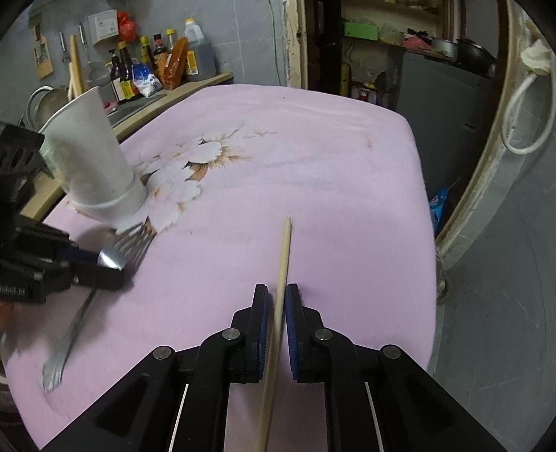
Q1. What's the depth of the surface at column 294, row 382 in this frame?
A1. 9 cm

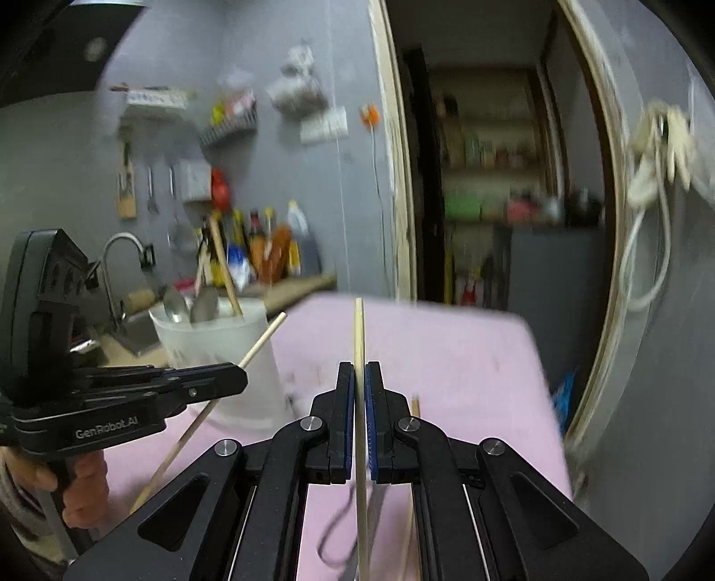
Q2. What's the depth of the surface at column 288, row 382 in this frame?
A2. 34 cm

